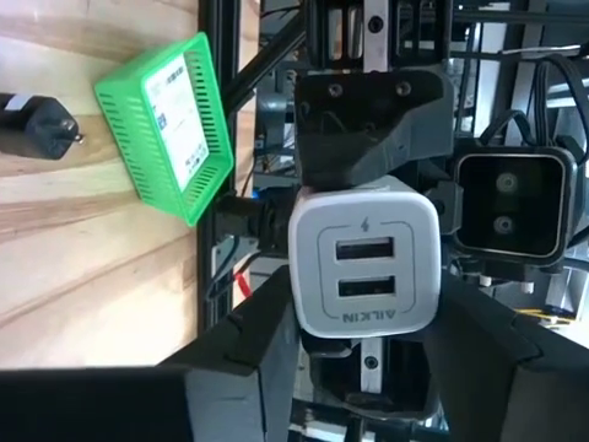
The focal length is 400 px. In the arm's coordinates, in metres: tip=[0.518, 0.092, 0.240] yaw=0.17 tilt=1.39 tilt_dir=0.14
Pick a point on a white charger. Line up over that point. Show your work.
White charger: pixel (365, 273)
Spot straight below the gripper: left of the picture
Offset right in the picture: about -0.021 m, ignoring height (the point only appears right of the landing spot because of the viewpoint)
Offset up in the picture: about 0.015 m
Picture right, in the arm's axes = (cos(yaw), sin(yaw)) = (cos(0.17), sin(0.17)) = (0.986, 0.169)
Picture up, in the arm's axes = (-sin(yaw), cos(yaw)) = (-0.169, 0.986)
Move = offset right * picture right + offset up * picture up = -0.021 * (0.986, 0.169) + 0.015 * (-0.169, 0.986) = (-0.023, 0.011) m
Target = tip + move = (0.518, 0.092) + (-0.023, 0.011) = (0.495, 0.103) m
Length of the move = sqrt((-0.023)^2 + 0.011^2) = 0.025 m
Already lined up (within 0.02 m)? 0.025 >= 0.02, so no
